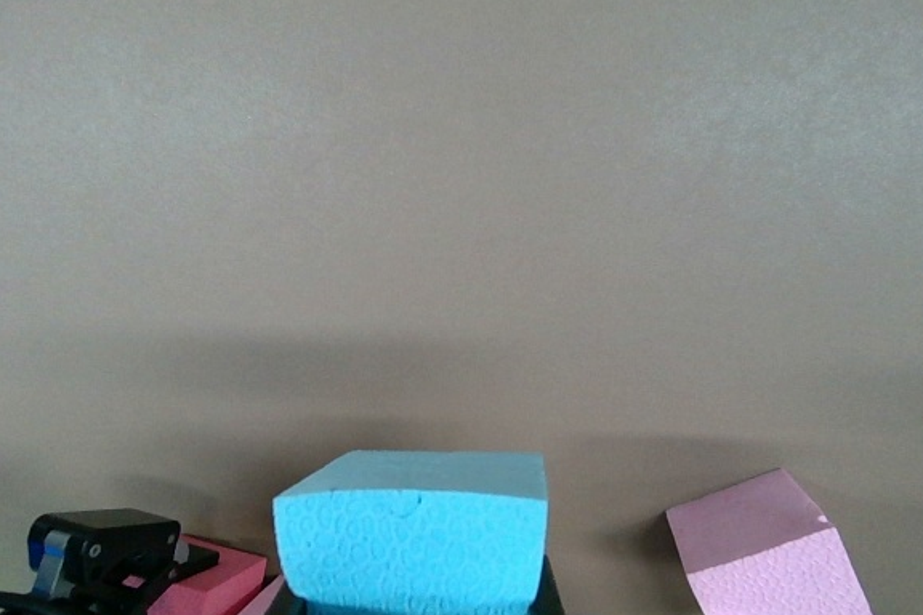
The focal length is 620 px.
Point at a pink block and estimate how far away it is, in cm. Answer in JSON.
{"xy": [771, 575], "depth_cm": 24.3}
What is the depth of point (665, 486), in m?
0.31
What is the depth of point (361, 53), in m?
0.29
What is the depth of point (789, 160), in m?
0.27
